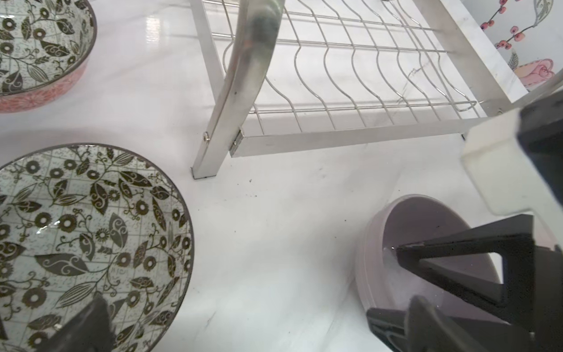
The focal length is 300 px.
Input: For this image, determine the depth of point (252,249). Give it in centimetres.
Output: 25.1
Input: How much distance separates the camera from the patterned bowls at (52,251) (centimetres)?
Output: 18.3
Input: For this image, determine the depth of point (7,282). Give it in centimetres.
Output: 16.3
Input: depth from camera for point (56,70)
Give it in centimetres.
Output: 22.1
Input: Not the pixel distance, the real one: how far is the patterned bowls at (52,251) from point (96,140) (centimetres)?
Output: 8.3
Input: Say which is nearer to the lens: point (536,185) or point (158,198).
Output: point (536,185)
